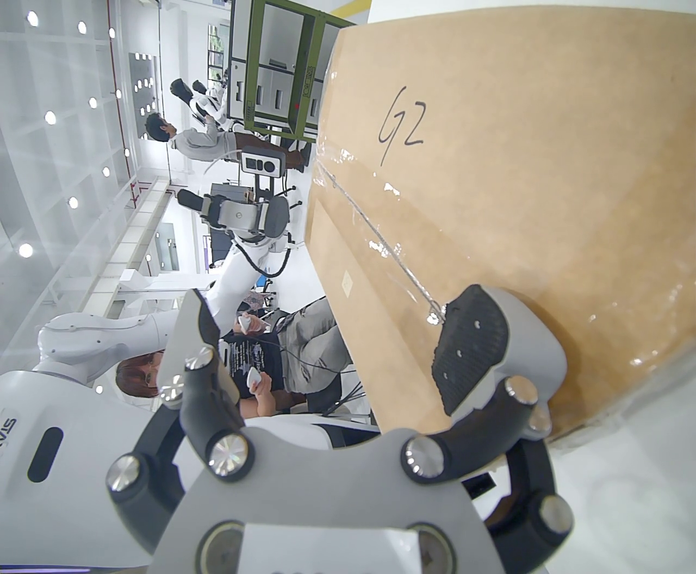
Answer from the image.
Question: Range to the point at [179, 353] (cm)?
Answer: 8.5 cm

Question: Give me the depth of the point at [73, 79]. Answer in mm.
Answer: 3703 mm

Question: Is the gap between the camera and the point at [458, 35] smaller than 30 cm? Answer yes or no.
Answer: Yes

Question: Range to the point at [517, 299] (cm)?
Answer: 8.5 cm

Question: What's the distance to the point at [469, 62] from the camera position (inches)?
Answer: 4.2 in

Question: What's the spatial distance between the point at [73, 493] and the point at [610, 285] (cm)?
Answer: 54.4 cm

